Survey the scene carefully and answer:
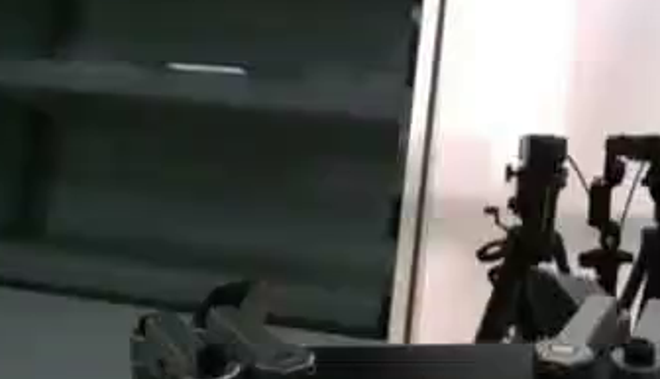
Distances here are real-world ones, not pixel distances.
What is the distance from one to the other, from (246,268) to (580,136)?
876 millimetres

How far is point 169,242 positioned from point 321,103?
59.2 centimetres

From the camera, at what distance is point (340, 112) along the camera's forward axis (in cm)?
115.1

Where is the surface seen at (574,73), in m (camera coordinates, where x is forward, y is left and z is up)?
(1.590, -0.621, 0.293)

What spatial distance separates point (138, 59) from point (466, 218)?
0.900 meters

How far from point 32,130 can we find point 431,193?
0.964m

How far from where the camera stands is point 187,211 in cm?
157.6

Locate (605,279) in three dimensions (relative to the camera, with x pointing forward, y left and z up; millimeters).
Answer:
(1155, -503, -164)

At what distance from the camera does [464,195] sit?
1590 mm

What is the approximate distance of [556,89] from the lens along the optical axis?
1.595m

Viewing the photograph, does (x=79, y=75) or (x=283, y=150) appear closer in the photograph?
(x=79, y=75)

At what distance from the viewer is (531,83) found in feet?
5.252

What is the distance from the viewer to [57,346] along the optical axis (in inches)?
23.07

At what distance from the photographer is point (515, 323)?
3.843 ft

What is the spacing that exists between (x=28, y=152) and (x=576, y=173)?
4.346ft

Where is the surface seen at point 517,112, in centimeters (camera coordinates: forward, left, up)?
(160.4, -47.5, 19.3)

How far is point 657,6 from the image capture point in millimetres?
1558

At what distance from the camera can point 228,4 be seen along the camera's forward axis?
5.212 feet

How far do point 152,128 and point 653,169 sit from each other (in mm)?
1122

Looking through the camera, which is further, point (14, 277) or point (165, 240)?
point (165, 240)
